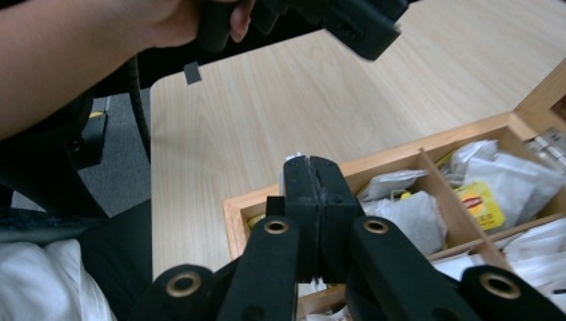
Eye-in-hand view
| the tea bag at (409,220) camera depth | 183 mm |
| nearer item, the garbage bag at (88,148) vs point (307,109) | Garbage bag not found |
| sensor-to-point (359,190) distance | 225 mm |
